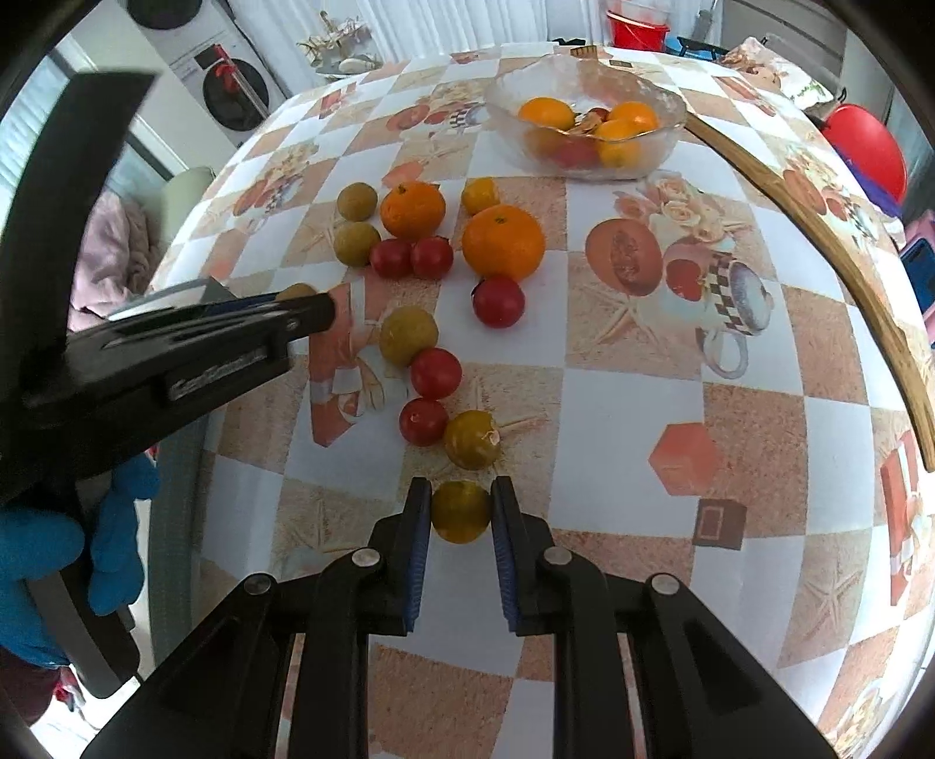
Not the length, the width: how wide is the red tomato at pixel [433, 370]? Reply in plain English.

Side to side, the width of the red tomato at pixel [433, 370] is about 2.1 cm.

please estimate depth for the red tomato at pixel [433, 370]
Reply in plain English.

The distance from the camera to the red tomato at pixel [433, 370] is 14.5 cm.

